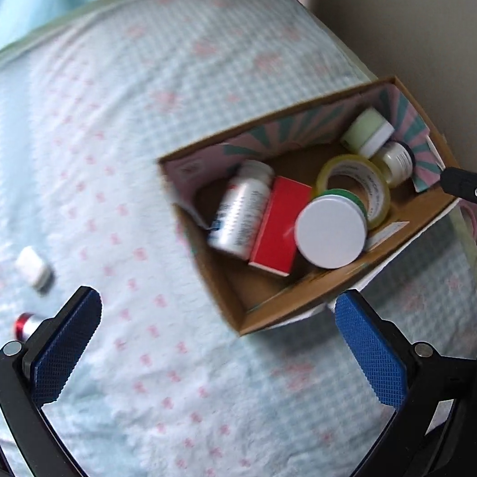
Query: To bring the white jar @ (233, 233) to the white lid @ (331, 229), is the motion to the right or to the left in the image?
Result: Right
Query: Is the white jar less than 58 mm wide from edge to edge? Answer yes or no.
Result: Yes
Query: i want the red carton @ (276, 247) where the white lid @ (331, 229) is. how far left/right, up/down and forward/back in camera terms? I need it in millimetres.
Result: Right by 45 mm, then up by 20 mm, then back by 37 mm
